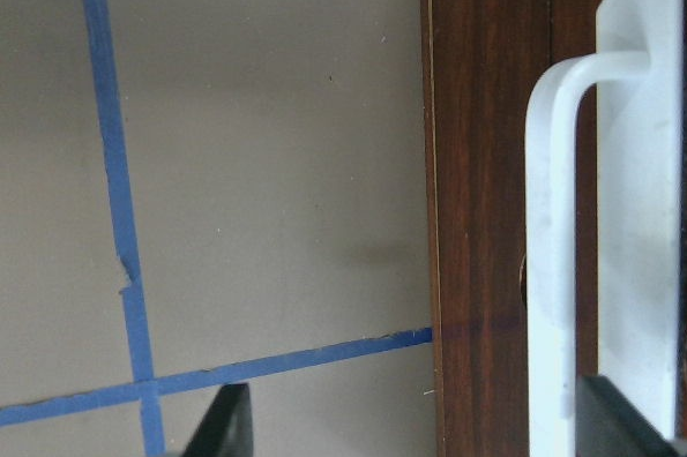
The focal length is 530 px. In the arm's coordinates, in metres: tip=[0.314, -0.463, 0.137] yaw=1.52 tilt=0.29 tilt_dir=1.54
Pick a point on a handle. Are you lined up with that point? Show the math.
Handle: at (637, 61)
Going straight down, the gripper lands at: (321, 276)
Gap right in the image ≈ 0.054 m
Gap up in the image ≈ 0.094 m
Image right, in the arm's axes = (cos(yaw), sin(yaw)) = (cos(1.52), sin(1.52)) = (0.051, 0.999)
Image up, in the arm's axes = (-sin(yaw), cos(yaw)) = (-0.999, 0.051)
Move = gap right · image right + gap up · image up = 0.054 · (0.051, 0.999) + 0.094 · (-0.999, 0.051) = (-0.091, 0.059) m
Target = tip + move = (0.314, -0.463) + (-0.091, 0.059) = (0.223, -0.404) m
Distance to move = √((-0.091)² + 0.059²) = 0.108 m
Lined up (within 0.02 m)? 0.108 ≥ 0.02, so no
